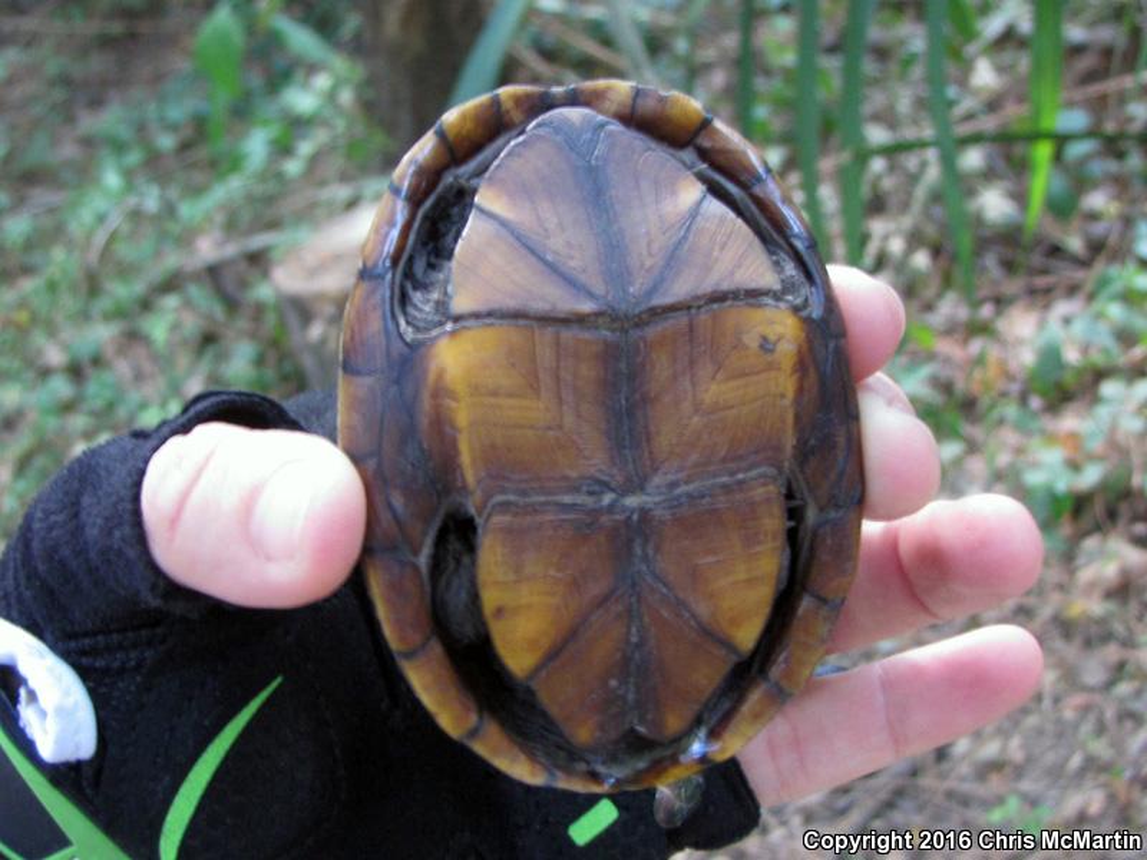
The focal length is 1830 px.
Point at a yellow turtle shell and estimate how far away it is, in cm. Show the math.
Position in the image: (597, 436)
Edges: (568, 92), (631, 786)
Apparent size = sqrt((631 - 568)^2 + (786 - 92)^2) = 697 px
True size ≈ 9.3 cm
Depth = focal length * true size / apparent size = 1830 * 9.3 / 697 = 24.4 cm
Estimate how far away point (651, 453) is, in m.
0.239
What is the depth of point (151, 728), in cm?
25.1
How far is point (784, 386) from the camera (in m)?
0.243
